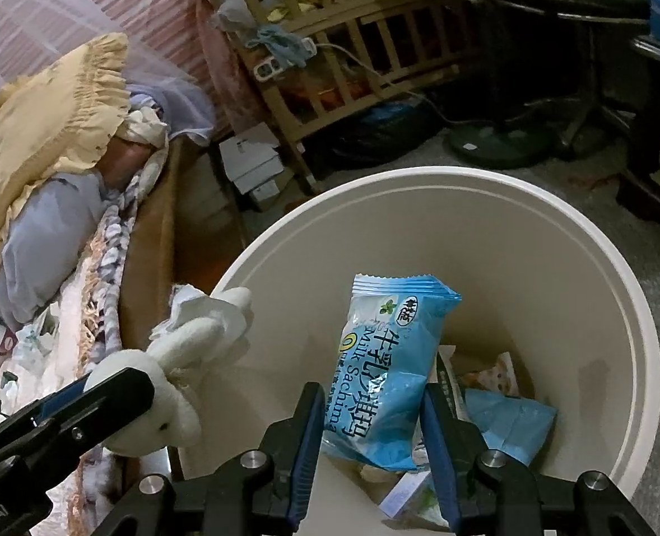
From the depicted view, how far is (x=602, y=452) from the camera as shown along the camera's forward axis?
4.41 inches

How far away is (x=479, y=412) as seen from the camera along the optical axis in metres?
0.27

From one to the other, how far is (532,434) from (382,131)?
0.95 metres

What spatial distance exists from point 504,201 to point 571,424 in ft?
0.55

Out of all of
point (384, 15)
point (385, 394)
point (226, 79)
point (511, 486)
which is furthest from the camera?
point (226, 79)

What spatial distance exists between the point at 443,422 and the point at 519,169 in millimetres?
958

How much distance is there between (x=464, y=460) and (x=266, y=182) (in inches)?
43.73

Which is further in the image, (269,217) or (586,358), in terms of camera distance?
(269,217)

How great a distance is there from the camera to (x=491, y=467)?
6.5 centimetres

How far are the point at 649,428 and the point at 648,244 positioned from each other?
746mm

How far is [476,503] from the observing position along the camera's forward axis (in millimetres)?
58

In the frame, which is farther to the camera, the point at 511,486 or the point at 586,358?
the point at 586,358

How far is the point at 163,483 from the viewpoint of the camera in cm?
6.4

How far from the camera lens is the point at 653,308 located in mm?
449

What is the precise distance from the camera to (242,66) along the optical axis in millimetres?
1225

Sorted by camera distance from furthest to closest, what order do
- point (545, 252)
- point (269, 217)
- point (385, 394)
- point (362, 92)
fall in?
point (269, 217), point (362, 92), point (545, 252), point (385, 394)

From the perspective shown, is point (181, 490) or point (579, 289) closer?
point (181, 490)

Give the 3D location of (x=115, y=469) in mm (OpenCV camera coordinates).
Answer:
(-142, 121, 161)

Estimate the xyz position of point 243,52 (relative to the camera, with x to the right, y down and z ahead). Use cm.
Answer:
(-24.1, -57.9, 77.6)

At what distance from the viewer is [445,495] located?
6.8 centimetres

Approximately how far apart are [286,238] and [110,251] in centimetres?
26.4

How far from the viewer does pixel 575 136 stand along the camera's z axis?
764mm

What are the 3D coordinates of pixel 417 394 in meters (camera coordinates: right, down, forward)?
(0.029, 0.042, 0.106)
